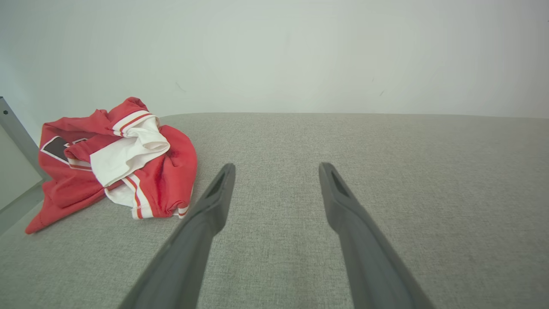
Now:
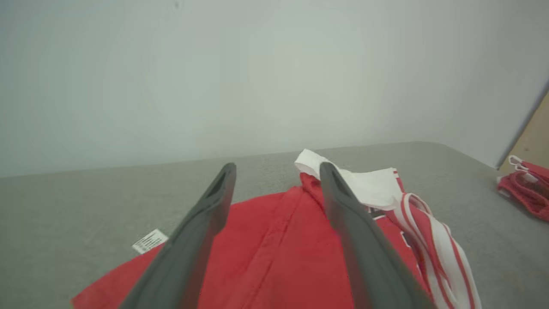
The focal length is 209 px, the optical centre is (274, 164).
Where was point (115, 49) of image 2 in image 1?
[283, 23]
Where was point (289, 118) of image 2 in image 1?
[417, 83]
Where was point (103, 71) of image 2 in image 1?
[272, 41]
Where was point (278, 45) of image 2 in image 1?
[418, 10]
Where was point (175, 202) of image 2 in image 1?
[335, 128]
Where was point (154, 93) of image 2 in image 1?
[304, 58]
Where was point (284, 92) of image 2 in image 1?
[417, 55]
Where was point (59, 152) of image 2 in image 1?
[233, 102]
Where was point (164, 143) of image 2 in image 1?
[303, 101]
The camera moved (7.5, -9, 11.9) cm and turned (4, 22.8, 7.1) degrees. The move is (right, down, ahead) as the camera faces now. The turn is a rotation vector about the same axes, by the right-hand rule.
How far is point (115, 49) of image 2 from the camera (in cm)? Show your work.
Same point in image 1: (283, 23)
Lens distortion: too large to triangulate
Depth ~ 37.7 cm
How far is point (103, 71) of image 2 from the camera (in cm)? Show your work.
Same point in image 1: (272, 41)
Lens distortion: too large to triangulate
Depth ~ 38.6 cm
